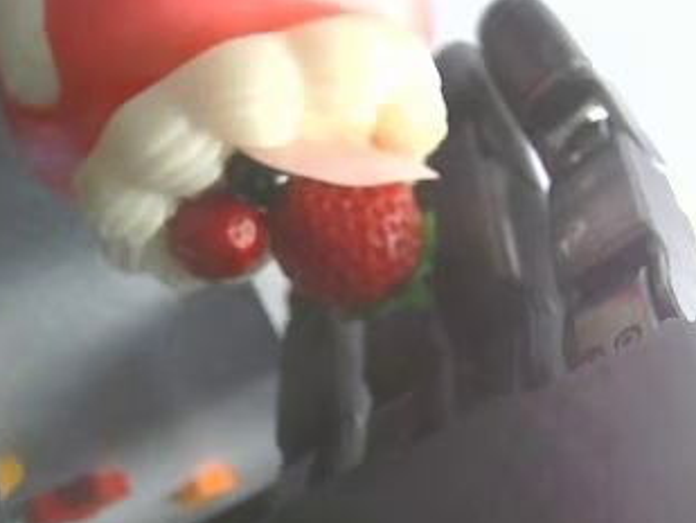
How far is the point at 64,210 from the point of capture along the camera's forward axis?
0.597ft

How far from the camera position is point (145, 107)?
97mm

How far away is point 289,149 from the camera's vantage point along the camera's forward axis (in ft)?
0.328

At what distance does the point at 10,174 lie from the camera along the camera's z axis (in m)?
0.162

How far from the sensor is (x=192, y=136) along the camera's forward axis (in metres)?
0.096
